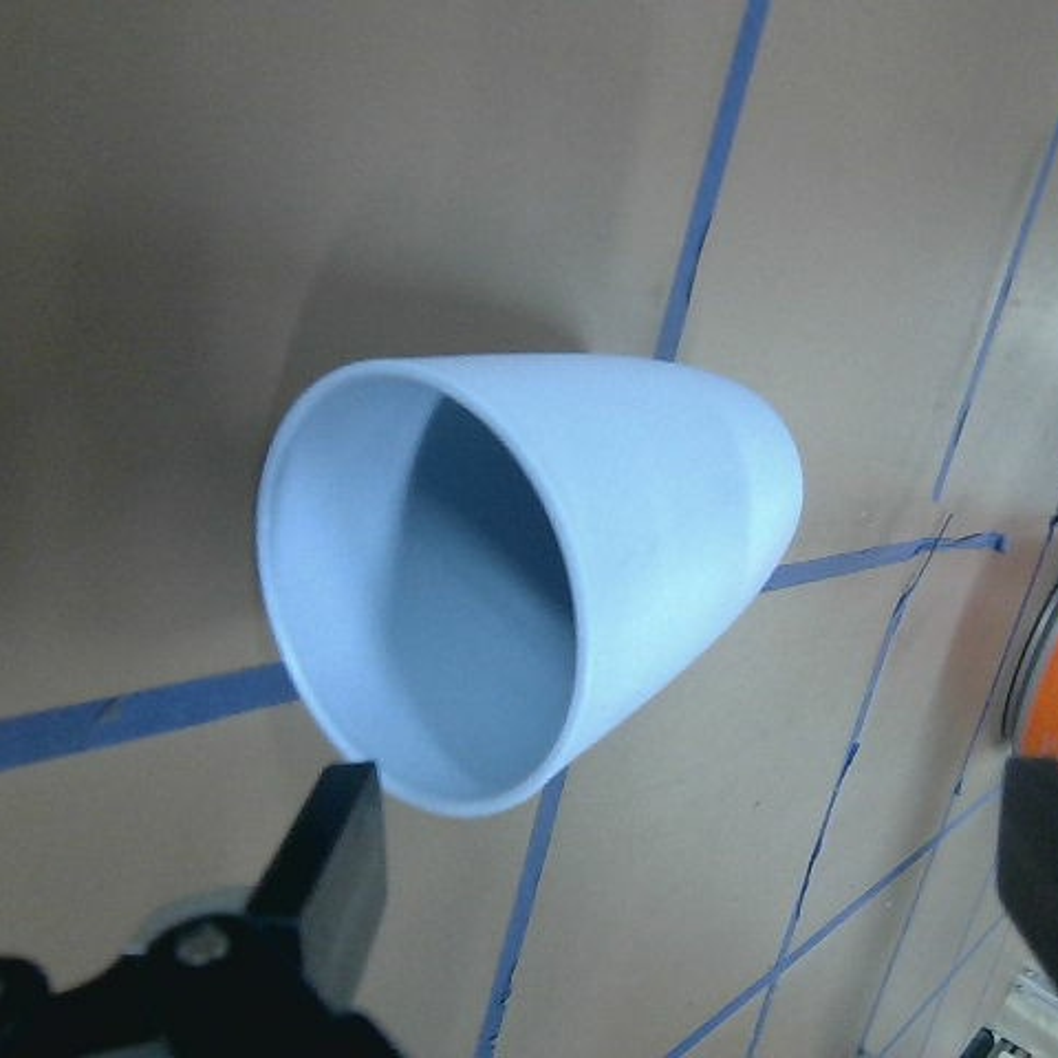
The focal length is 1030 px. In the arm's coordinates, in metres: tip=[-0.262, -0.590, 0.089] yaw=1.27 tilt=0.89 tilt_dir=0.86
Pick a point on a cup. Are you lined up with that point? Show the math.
Cup: pixel (609, 505)
Spot straight below the gripper: (379, 588)
Gap right in the image ≈ 0.007 m
Gap up in the image ≈ 0.038 m
Image right, in the arm's axes = (cos(yaw), sin(yaw)) = (cos(1.27), sin(1.27)) = (0.296, 0.955)
Image up, in the arm's axes = (-sin(yaw), cos(yaw)) = (-0.955, 0.296)
Move = gap right × image right + gap up × image up = 0.007 × (0.296, 0.955) + 0.038 × (-0.955, 0.296) = (-0.034, 0.018) m
Goal = tip + move = (-0.262, -0.590) + (-0.034, 0.018) = (-0.296, -0.572) m
Distance to move = √((-0.034)² + 0.018²) = 0.038 m
Lined up (within 0.02 m)? 0.038 ≥ 0.02, so no
